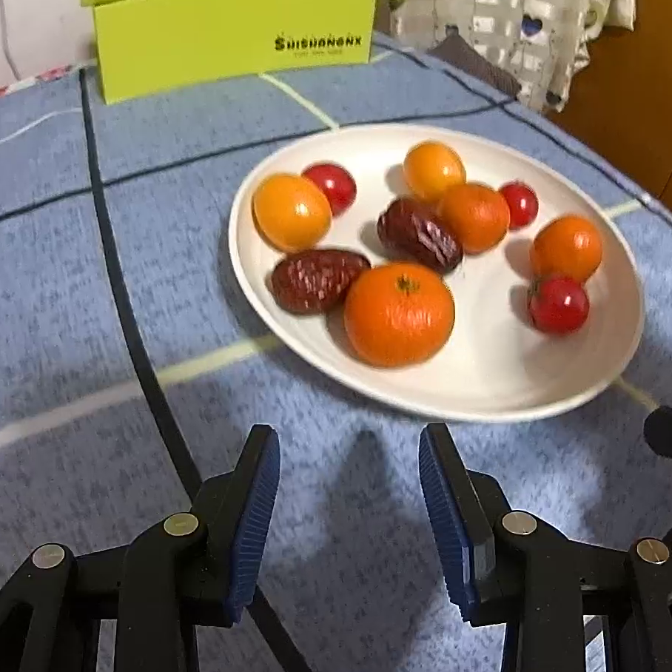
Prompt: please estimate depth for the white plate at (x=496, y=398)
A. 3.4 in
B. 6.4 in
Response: B.

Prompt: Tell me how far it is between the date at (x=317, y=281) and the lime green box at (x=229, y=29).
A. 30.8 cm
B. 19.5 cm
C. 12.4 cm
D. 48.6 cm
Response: A.

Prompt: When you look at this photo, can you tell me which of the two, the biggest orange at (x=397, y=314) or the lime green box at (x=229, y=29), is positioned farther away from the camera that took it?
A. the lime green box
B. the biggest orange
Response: A.

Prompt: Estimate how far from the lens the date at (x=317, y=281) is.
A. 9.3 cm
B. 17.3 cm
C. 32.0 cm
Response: B.

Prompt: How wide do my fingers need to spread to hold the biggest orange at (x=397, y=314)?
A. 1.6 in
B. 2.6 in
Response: A.

